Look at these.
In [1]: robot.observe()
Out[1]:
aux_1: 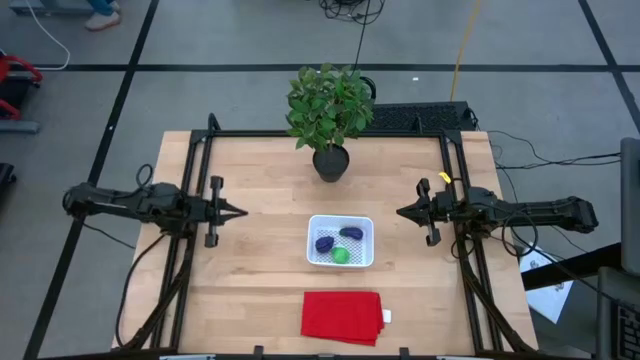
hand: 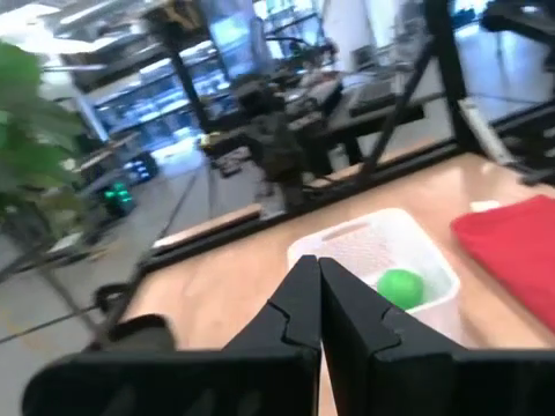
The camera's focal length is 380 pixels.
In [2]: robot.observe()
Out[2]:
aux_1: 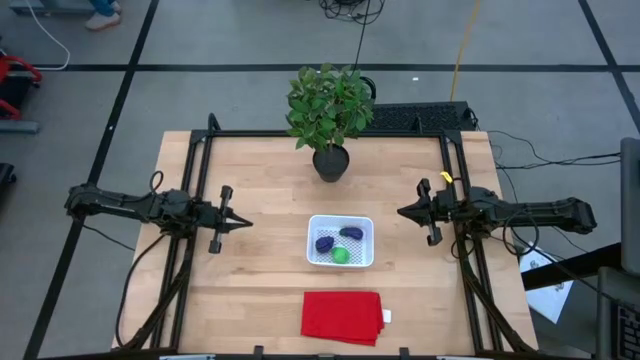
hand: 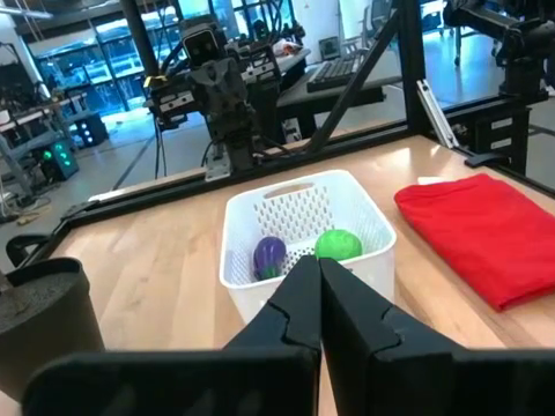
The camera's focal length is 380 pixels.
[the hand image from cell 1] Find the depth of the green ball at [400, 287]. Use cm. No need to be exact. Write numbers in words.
Thirty-nine centimetres

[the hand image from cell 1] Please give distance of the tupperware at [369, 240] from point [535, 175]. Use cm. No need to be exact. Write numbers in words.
Thirty centimetres

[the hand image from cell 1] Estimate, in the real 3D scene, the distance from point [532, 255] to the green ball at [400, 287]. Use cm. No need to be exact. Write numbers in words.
Fifteen centimetres

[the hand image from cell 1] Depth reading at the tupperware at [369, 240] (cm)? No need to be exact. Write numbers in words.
Forty-eight centimetres

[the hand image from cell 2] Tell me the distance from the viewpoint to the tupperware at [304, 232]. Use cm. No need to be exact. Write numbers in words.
Forty-eight centimetres

